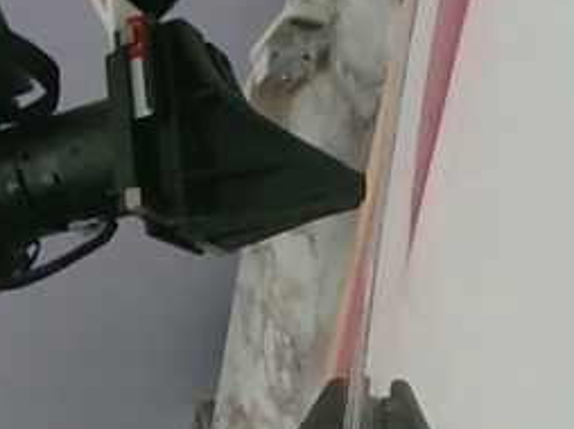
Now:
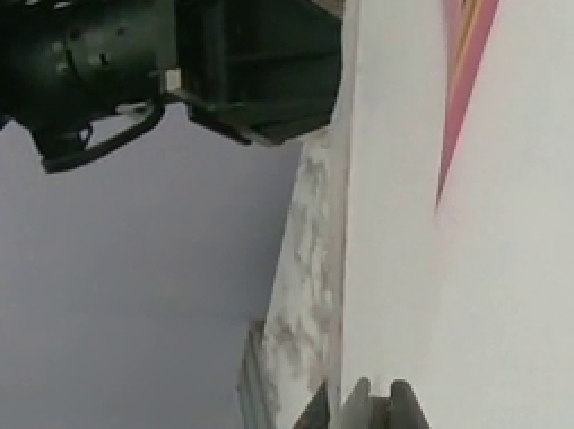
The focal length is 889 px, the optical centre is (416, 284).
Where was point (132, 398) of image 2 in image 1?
out of view
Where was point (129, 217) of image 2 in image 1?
[72, 306]
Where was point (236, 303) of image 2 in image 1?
[182, 385]
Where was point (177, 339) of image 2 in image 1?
[124, 426]
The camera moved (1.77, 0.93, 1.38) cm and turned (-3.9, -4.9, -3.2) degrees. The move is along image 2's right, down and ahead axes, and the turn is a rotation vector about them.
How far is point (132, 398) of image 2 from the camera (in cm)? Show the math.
In image 1: out of view, so can't triangulate
Estimated depth ≈ 80.1 cm
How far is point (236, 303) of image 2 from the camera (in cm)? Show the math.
In image 1: (182, 385)
Lens distortion: small
Corrected for the turn = (182, 385) rotated by (3.9, 4.9, 3.2) degrees = (259, 312)
Shift in x = 259 − 236 = 23 px
Pixels from centre = 259 − 416 = -157 px
Depth = (focal length × move right − pixels from centre × move ahead) ÷ shift = (889 × 1.77 − (-157) × 1.38) ÷ 23 = (1573.53 − (-216.66)) ÷ 23 = 1790.19 ÷ 23 = 77.8 cm
